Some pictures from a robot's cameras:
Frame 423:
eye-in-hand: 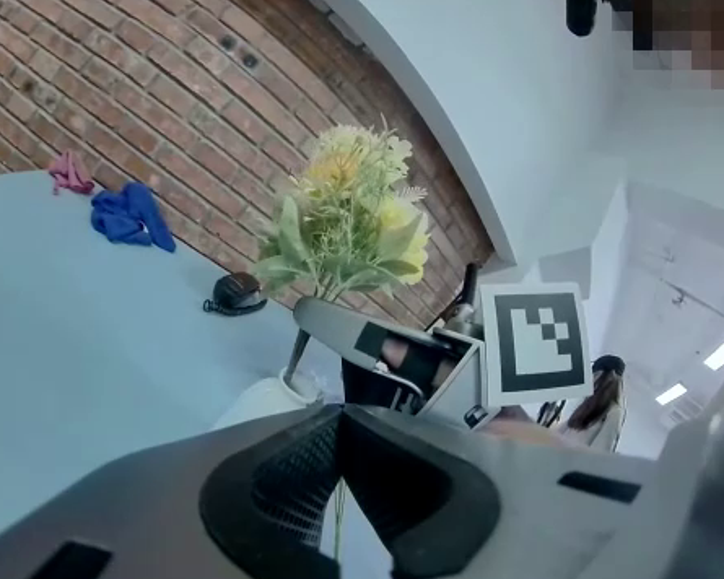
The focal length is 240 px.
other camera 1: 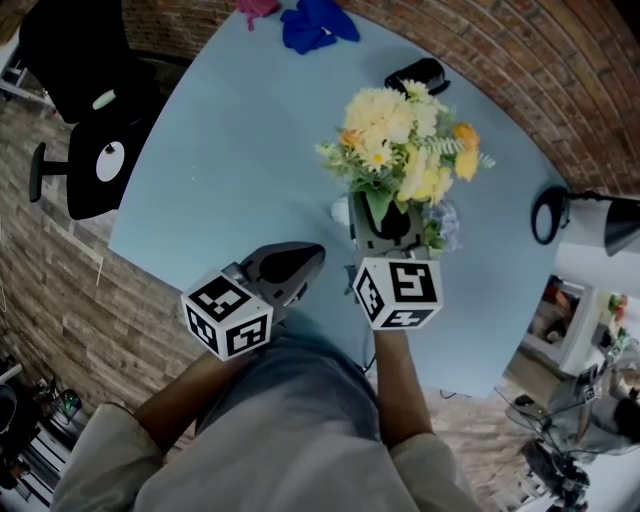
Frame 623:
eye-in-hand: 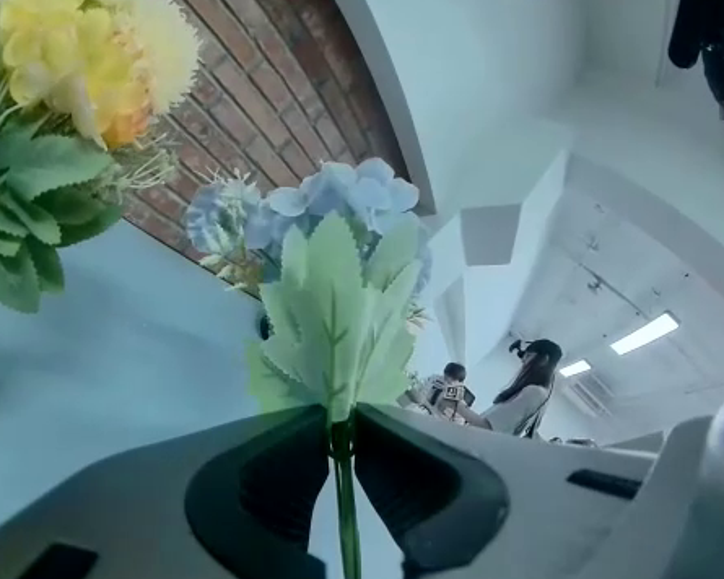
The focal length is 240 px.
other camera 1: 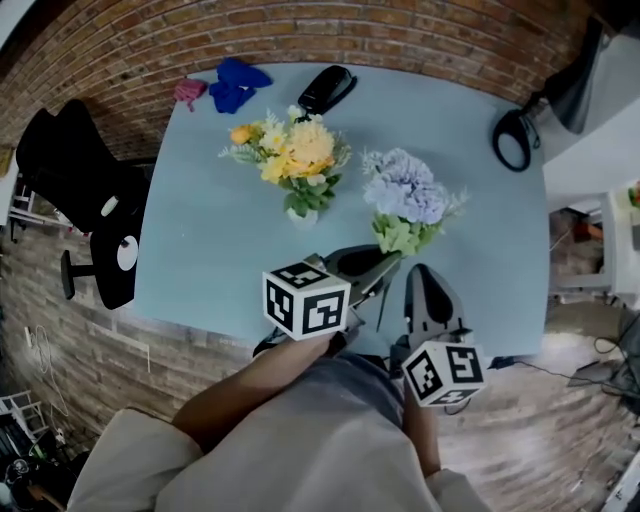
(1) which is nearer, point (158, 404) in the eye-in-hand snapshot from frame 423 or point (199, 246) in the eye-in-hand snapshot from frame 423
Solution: Point (158, 404) in the eye-in-hand snapshot from frame 423
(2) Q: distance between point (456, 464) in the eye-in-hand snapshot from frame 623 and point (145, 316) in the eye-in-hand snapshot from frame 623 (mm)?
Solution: Approximately 438 mm
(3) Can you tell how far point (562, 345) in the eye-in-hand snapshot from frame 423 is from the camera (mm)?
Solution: Approximately 113 mm
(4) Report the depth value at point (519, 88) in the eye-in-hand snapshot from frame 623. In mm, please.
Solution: Approximately 724 mm
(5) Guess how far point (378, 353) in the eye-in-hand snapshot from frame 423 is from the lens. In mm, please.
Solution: Approximately 149 mm
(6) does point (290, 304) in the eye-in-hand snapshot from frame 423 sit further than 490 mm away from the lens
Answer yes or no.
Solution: Yes
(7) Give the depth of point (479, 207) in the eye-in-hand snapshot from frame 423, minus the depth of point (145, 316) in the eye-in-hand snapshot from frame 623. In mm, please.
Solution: 490 mm
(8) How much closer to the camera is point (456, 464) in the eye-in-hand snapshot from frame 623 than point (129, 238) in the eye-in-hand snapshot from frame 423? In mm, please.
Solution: 263 mm
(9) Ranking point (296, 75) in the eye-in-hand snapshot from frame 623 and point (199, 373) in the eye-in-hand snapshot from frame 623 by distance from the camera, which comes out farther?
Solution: Point (296, 75) in the eye-in-hand snapshot from frame 623
